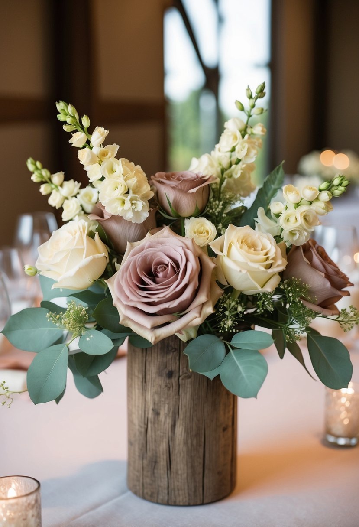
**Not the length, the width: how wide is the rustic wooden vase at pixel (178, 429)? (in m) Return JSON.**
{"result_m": 0.106}

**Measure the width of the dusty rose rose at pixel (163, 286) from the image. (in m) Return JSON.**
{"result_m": 0.092}

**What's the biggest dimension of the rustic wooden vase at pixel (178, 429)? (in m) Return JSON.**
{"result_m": 0.158}

